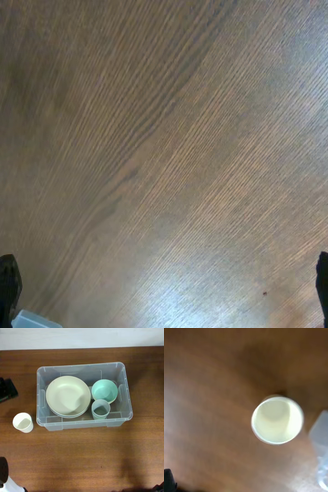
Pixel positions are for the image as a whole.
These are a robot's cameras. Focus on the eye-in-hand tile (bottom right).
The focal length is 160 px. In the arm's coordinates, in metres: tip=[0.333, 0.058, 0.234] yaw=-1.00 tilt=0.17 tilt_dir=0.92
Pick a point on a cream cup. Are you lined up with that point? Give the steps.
Cream cup: pixel (276, 421)
Going straight down, the gripper lands at: (261, 401)
Gap right in the image ≈ 0.031 m
Gap up in the image ≈ -0.039 m
Image right, in the arm's axes = (cos(yaw), sin(yaw)) = (cos(-1.00), sin(-1.00)) = (0.540, -0.841)
Image up, in the arm's axes = (-sin(yaw), cos(yaw)) = (0.841, 0.540)
Move = gap right · image right + gap up · image up = 0.031 · (0.540, -0.841) + (-0.039) · (0.841, 0.540) = (-0.016, -0.047) m
Goal = tip + move = (0.333, 0.058) + (-0.016, -0.047) = (0.317, 0.011) m
Distance to move = √((-0.016)² + (-0.047)²) = 0.050 m
Lined up (within 0.02 m)? 0.050 ≥ 0.02, so no
